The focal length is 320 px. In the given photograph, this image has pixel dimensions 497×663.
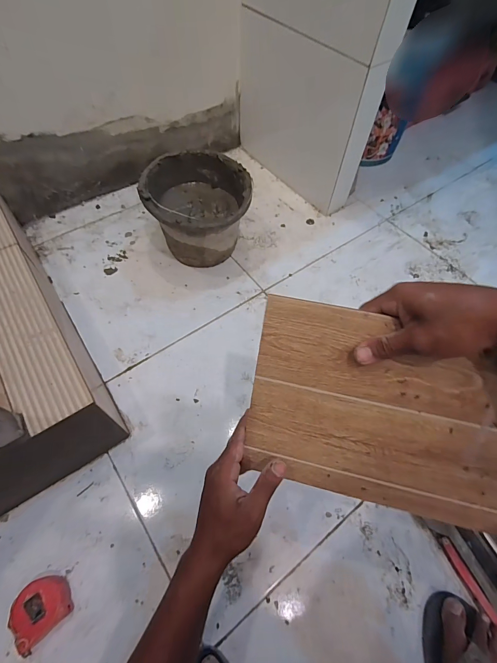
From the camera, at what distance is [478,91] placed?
148.1cm

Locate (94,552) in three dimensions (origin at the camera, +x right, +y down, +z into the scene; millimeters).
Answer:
(-261, 374, 539)

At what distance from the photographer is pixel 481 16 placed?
137.0cm

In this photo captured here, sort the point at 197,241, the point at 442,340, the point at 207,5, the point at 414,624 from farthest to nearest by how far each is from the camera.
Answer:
the point at 207,5 > the point at 197,241 > the point at 414,624 > the point at 442,340

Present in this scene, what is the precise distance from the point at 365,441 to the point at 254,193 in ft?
3.026

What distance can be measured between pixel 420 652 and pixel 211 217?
3.011ft

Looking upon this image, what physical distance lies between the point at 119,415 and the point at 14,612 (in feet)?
1.034

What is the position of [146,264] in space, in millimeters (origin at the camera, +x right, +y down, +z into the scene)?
(-284, -185, 880)

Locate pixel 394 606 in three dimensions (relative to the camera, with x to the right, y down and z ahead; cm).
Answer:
(23.7, 44.6, 51.6)

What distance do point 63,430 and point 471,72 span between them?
212.4 centimetres

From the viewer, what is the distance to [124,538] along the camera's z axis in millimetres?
551

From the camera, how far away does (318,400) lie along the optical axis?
364 mm

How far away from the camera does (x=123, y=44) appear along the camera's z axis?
2.784 feet

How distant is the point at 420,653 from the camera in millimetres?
485

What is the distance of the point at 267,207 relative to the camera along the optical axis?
101.7 centimetres

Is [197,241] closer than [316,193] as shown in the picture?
Yes

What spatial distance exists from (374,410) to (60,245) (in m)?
0.935

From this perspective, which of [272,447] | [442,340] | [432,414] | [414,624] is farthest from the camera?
[414,624]

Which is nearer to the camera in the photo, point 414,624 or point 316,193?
point 414,624

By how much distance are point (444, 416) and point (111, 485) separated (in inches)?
22.20

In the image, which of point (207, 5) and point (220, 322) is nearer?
point (220, 322)

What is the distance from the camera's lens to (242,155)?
1166 mm

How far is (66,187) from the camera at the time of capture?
36.51 inches
